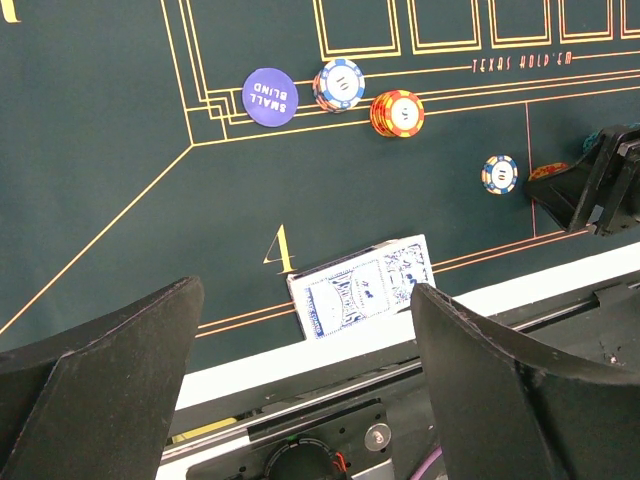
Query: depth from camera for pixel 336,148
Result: about 35.6 cm
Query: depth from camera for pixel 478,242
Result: about 41.9 cm
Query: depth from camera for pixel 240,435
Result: about 36.8 cm
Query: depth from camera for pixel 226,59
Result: about 31.7 cm
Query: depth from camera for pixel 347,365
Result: about 39.5 cm
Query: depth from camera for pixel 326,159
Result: about 35.5 cm
